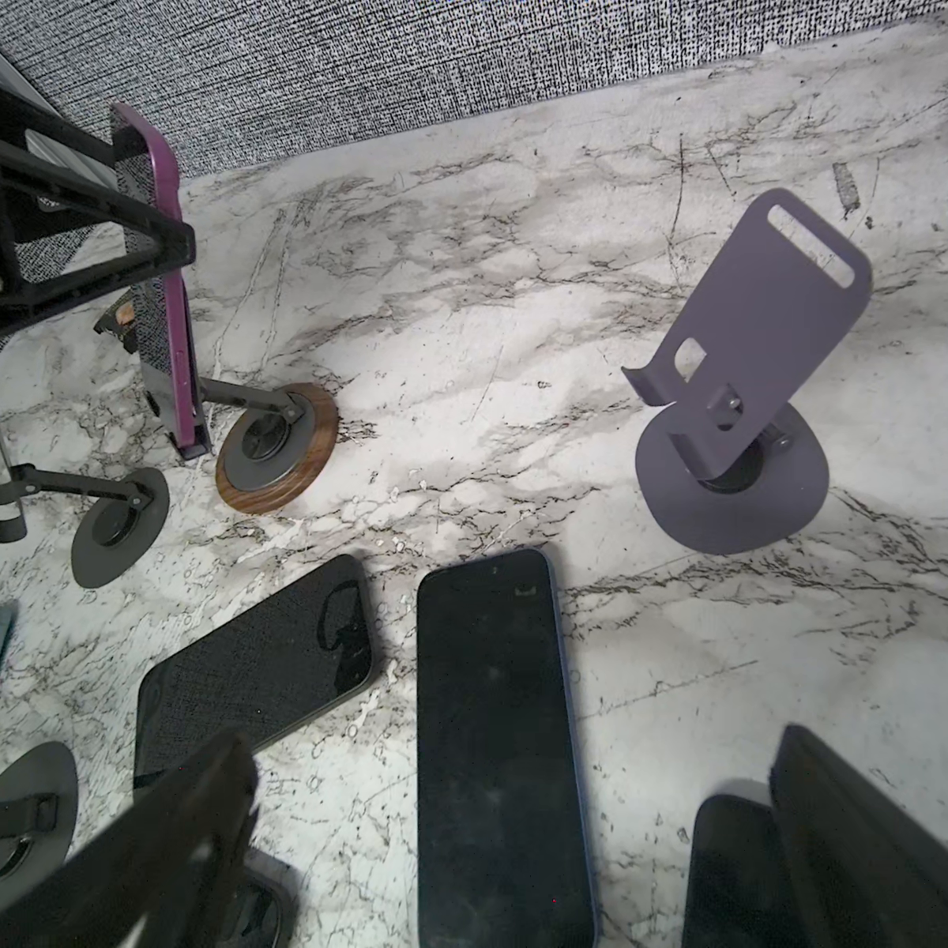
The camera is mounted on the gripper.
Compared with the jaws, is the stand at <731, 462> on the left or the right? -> I'd say right.
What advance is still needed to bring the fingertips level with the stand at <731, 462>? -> Approx. 4.5 inches.
